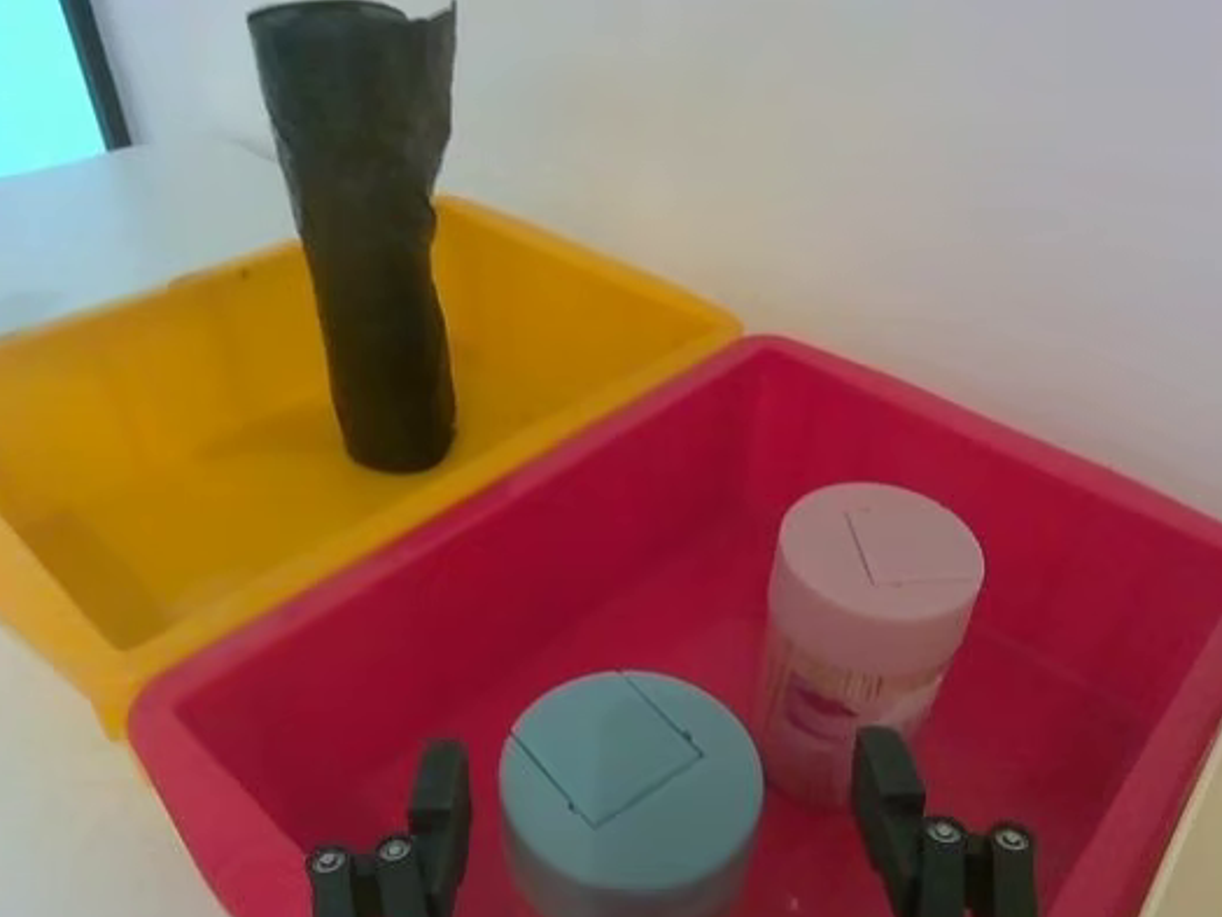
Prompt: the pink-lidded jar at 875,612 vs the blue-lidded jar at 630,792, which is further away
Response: pink-lidded jar

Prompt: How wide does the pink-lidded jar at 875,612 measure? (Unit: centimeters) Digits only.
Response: 4

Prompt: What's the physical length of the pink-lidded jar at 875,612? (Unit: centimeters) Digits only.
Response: 9

